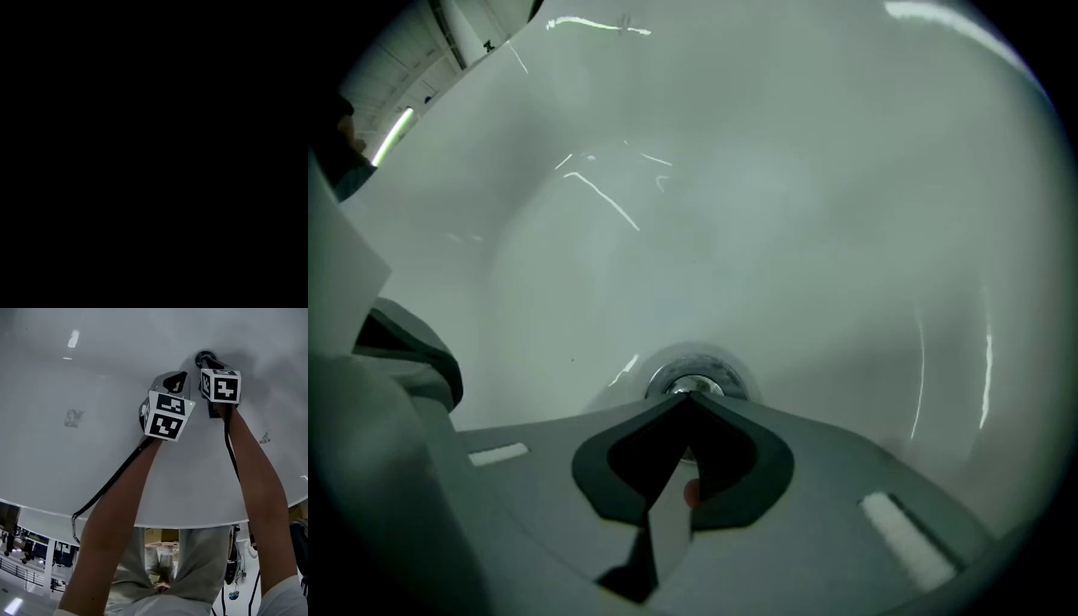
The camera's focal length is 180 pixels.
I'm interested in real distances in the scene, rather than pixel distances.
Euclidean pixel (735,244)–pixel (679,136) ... 16.5 cm
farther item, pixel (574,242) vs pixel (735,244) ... pixel (574,242)
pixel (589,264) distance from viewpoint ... 20.3 cm
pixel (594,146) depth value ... 27.4 cm
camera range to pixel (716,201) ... 15.6 cm
